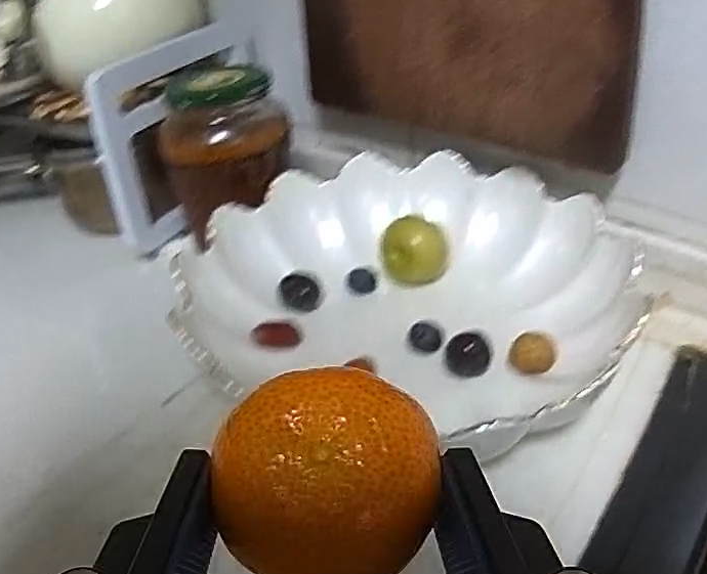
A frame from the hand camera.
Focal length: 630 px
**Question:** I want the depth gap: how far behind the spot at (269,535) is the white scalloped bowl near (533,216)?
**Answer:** Approx. 0.342 metres.

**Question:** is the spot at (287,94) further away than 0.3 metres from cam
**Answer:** Yes.

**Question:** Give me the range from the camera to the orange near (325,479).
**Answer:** Approx. 0.100 metres.

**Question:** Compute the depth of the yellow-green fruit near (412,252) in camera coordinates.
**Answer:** Approx. 0.424 metres.

